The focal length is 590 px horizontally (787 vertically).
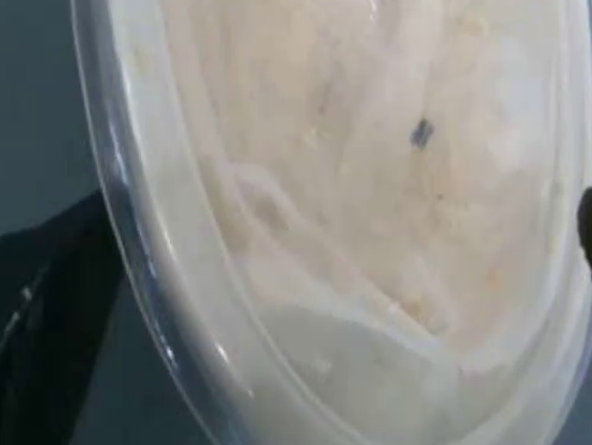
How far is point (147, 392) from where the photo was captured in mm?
134

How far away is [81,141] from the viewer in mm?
135

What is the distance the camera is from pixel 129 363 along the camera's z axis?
5.25 inches

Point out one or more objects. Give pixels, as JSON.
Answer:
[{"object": "bowl", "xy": [351, 136]}]

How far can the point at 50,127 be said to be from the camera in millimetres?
131

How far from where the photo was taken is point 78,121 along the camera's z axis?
135mm

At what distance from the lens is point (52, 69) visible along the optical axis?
133 millimetres

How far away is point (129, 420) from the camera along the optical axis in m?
0.131

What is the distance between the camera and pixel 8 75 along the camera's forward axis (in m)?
0.127
